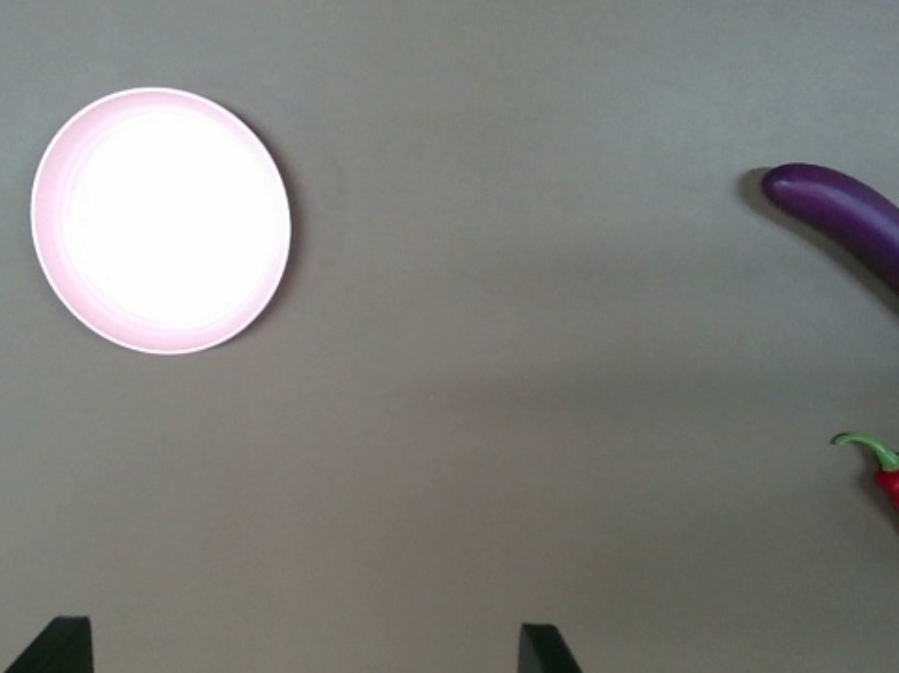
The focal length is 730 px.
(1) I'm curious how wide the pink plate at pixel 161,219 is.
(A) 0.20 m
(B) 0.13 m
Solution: A
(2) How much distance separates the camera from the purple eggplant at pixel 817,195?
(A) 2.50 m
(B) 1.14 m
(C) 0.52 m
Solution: C
